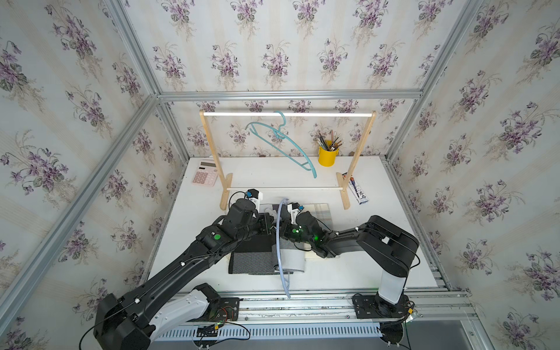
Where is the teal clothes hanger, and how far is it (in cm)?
(303, 165), 81.9 cm
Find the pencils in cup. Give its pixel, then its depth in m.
(335, 142), 1.141 m
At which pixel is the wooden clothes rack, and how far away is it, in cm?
(342, 182), 110.4 cm
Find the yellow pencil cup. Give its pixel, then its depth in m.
(327, 158), 1.167 m
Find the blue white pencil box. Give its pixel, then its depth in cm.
(361, 197), 104.5 cm
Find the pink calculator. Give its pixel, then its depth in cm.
(205, 173), 112.9 cm
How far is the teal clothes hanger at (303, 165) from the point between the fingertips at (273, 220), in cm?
23.4
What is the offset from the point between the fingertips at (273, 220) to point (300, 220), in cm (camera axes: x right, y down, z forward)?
9.4, -0.9, -4.3
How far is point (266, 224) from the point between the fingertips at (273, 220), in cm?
10.9
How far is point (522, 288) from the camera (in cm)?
60.9
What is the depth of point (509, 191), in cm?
65.0
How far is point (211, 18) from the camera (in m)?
0.769
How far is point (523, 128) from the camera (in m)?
0.612
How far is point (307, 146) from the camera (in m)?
1.223
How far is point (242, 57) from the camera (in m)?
0.874
